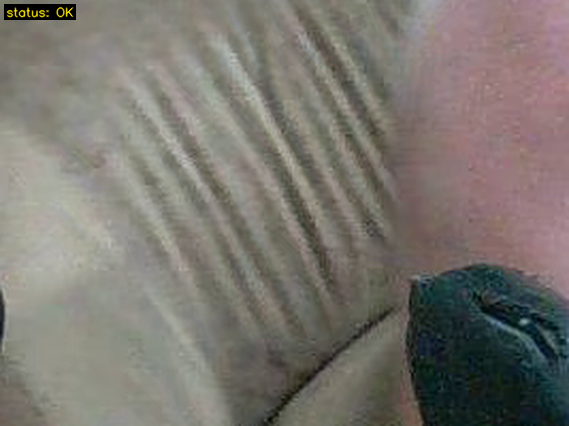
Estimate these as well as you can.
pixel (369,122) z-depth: 72.9 cm
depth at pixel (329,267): 69.8 cm
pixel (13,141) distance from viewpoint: 49.0 cm
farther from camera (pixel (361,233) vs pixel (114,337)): pixel (361,233)
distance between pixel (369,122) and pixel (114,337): 34.9 cm
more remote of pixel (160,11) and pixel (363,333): pixel (363,333)
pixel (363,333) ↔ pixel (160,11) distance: 31.5 cm
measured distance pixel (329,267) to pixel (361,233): 4.5 cm
